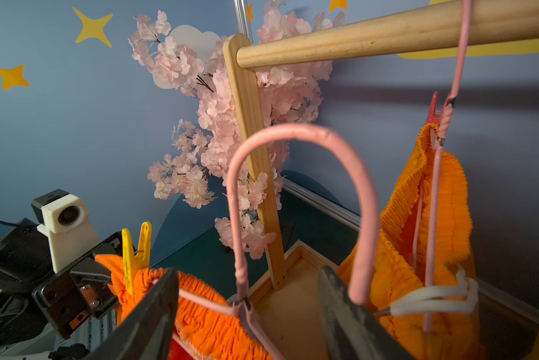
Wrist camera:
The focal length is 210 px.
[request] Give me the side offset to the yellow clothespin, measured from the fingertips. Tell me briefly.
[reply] Looks like 117mm left.
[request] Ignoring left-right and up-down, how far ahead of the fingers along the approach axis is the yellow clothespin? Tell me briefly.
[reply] 83mm or so.
